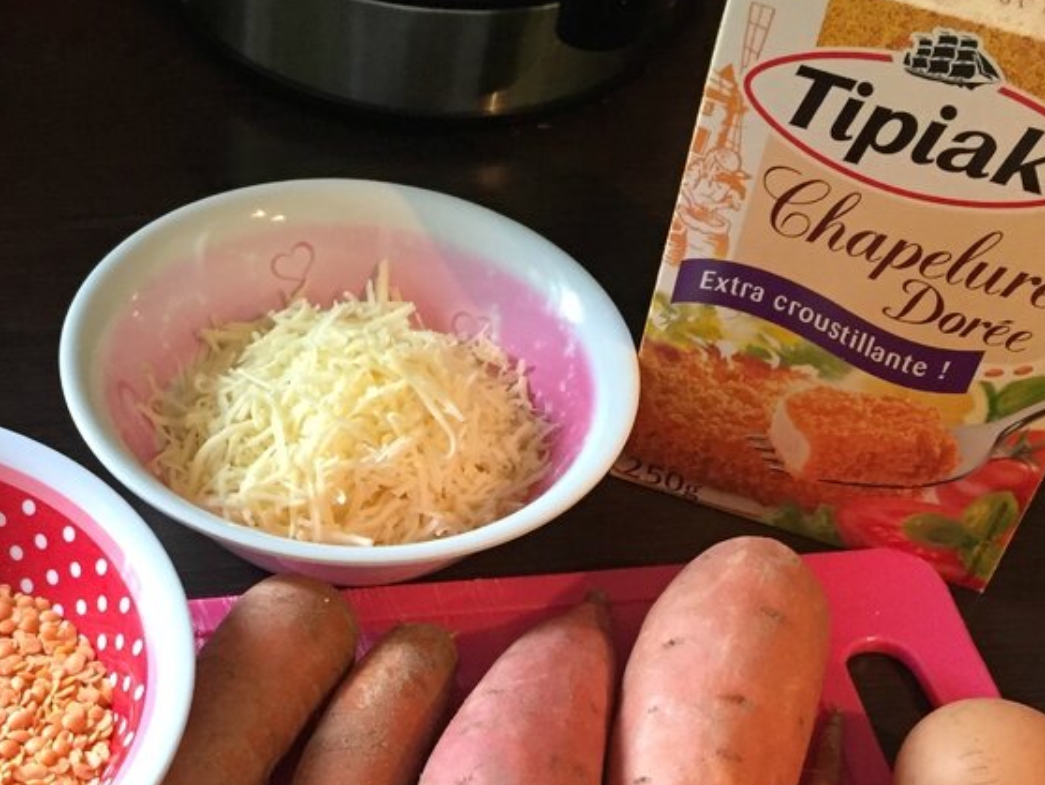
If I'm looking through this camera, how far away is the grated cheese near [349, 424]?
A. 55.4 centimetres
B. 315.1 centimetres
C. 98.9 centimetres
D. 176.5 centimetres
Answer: A.
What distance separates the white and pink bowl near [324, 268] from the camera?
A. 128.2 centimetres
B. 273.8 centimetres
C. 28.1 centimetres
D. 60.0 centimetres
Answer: D.
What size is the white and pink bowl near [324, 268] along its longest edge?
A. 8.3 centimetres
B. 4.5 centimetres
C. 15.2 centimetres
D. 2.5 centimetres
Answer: C.
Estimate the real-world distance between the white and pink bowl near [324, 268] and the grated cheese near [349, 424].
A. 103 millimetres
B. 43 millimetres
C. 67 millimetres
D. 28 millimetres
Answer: C.
